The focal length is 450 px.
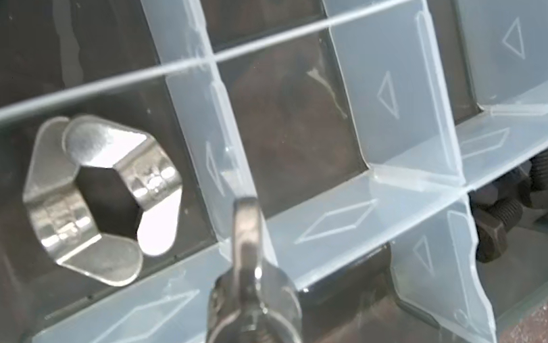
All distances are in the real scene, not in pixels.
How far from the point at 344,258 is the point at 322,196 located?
56 mm

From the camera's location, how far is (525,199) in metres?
0.245

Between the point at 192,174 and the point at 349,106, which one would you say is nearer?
the point at 192,174

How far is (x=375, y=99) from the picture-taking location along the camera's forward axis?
0.179 m

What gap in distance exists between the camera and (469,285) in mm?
168

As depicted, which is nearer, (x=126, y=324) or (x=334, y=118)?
(x=126, y=324)

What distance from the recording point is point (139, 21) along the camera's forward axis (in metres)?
0.157

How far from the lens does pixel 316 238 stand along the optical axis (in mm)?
154

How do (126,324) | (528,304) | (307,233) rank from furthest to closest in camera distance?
(528,304) > (307,233) > (126,324)

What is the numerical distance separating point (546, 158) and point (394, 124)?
0.378 ft

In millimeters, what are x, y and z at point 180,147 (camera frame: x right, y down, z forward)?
(-34, -8, 167)

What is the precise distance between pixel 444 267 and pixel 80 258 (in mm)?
132

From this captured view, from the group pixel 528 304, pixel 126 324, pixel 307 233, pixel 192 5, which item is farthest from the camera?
pixel 528 304

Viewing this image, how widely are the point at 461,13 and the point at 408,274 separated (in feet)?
0.384

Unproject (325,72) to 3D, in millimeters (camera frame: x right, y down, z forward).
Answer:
(22, -40, 192)

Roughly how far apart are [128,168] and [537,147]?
14.5 cm

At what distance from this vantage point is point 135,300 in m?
0.147

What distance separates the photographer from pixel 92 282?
15.9 cm

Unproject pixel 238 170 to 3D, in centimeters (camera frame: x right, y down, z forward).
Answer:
(-0.9, 0.0, 11.9)

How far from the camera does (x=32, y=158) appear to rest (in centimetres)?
13.8

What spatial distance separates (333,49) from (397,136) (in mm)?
45

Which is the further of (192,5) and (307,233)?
(307,233)

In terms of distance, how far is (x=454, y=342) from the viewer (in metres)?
0.182
